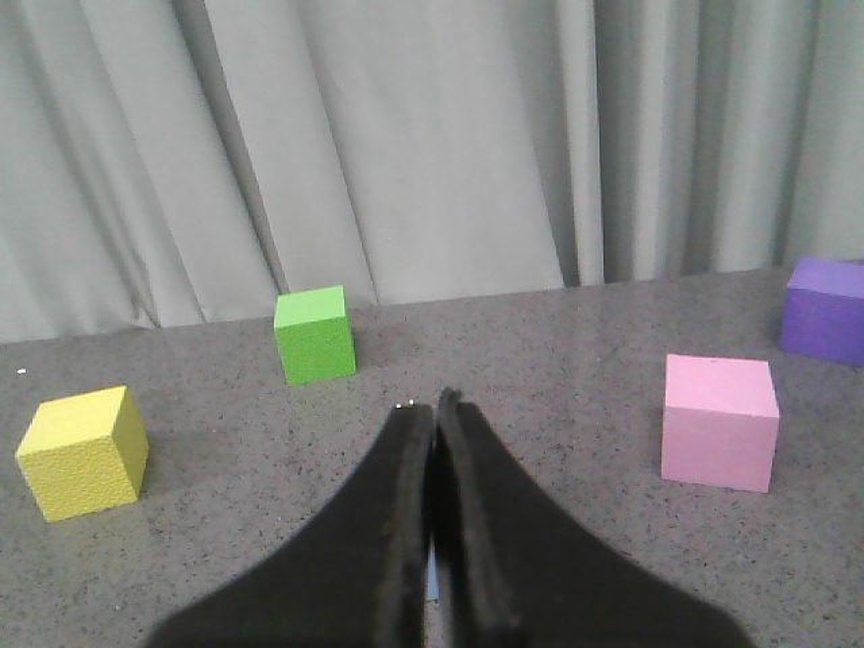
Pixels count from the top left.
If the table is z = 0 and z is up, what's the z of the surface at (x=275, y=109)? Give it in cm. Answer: Approximately 21.3 cm
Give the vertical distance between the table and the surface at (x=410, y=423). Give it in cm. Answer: Approximately 24.9 cm
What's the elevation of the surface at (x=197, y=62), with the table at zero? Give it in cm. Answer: Approximately 25.6 cm
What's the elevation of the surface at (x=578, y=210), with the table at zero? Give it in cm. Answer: Approximately 7.6 cm
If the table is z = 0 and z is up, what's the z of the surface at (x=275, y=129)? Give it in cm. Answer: Approximately 19.5 cm
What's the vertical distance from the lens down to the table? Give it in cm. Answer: Approximately 31.6 cm
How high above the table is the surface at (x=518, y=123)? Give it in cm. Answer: Approximately 17.2 cm
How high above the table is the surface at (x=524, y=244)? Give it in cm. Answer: Approximately 5.1 cm
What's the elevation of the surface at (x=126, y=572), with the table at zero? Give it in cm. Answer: Approximately 0.0 cm
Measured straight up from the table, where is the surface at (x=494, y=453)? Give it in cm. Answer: Approximately 25.1 cm
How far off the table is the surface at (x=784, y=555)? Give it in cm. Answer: Approximately 0.0 cm
